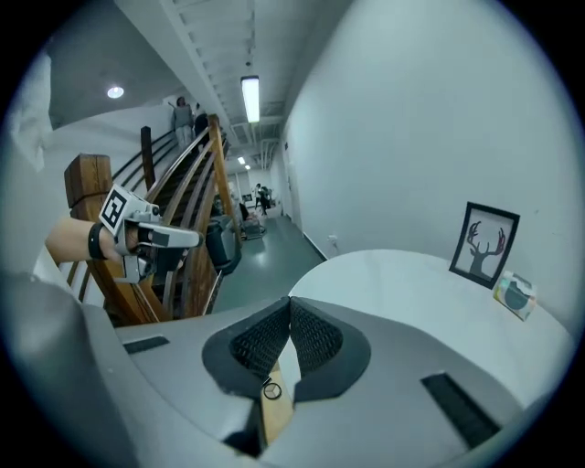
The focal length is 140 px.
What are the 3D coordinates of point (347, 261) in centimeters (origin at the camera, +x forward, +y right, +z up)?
(42.8, 18.2, -10.3)

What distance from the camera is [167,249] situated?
0.608 ft

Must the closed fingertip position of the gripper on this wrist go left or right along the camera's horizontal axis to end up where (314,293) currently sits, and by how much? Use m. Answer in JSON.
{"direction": "right", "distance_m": 0.065}

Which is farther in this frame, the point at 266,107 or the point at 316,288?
the point at 266,107

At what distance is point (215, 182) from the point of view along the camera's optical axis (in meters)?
1.977

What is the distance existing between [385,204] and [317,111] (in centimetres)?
112.0

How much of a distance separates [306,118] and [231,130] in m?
2.069

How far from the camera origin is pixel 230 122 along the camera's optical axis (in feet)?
7.510

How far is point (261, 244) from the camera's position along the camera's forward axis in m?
2.430

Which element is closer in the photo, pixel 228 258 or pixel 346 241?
pixel 346 241

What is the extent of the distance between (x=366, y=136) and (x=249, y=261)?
1.915 m

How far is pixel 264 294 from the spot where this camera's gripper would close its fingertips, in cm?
135.3

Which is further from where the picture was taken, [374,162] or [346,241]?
[346,241]

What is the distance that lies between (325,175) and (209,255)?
1591mm

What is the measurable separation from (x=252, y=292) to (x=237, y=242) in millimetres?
962

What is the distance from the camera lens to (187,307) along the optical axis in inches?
31.27

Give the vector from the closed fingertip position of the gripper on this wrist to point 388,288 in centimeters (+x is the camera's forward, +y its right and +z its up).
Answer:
(18.8, 25.0, -9.4)

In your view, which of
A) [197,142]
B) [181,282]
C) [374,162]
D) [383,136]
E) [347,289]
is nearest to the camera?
[347,289]

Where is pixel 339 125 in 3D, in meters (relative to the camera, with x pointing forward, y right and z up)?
(0.829, 0.343, 0.757)

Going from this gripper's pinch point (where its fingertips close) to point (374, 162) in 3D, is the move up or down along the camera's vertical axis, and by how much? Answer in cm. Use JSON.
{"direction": "up", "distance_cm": 41.8}

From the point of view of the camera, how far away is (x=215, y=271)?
144.5 cm

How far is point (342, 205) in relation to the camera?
1.060m

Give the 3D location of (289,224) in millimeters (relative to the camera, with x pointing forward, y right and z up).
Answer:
(3363, -68, 149)

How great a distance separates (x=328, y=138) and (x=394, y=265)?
1.112 m

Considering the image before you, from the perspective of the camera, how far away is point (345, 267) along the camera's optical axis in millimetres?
405

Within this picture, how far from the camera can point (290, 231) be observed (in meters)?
2.872

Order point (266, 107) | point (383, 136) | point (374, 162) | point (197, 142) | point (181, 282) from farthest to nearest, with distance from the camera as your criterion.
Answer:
point (266, 107) → point (197, 142) → point (181, 282) → point (374, 162) → point (383, 136)
